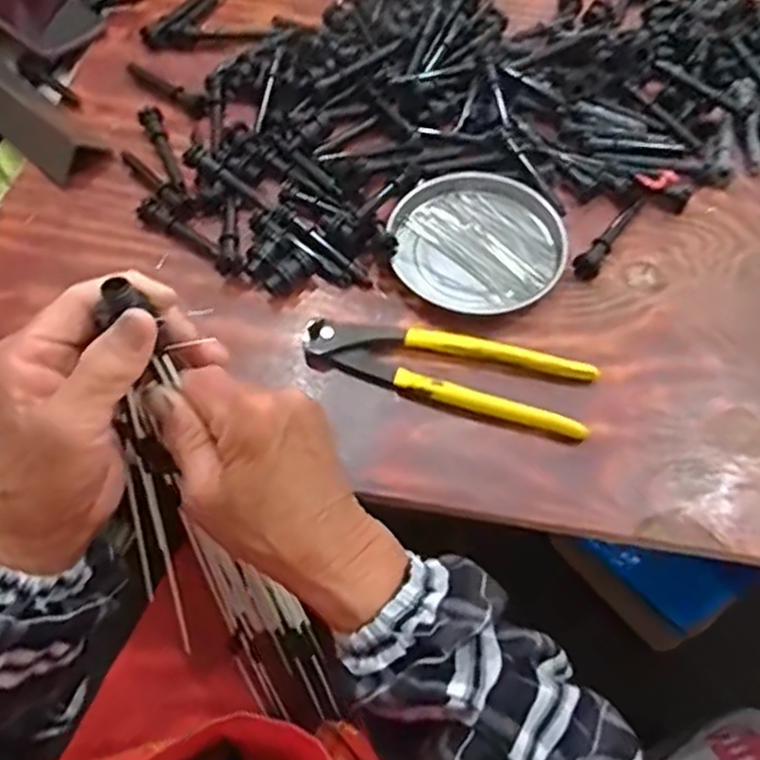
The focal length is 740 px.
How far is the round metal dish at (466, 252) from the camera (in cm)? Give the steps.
Edges: (386, 229), (566, 230)
Physical size parallel to the image plane ≈ 14.1 cm
Size in pixels = √((566 - 386)² + (230 - 229)²) = 180 px
Depth = focal length × physical size / size in pixels = 740 × 14.1 / 180 = 58.0 cm
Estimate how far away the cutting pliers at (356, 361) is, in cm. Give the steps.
Edges: (305, 357), (585, 426)
Physical size parallel to the image plane ≈ 20.5 cm
Size in pixels = √((585 - 305)² + (426 - 357)²) = 288 px
Depth = focal length × physical size / size in pixels = 740 × 20.5 / 288 = 52.7 cm
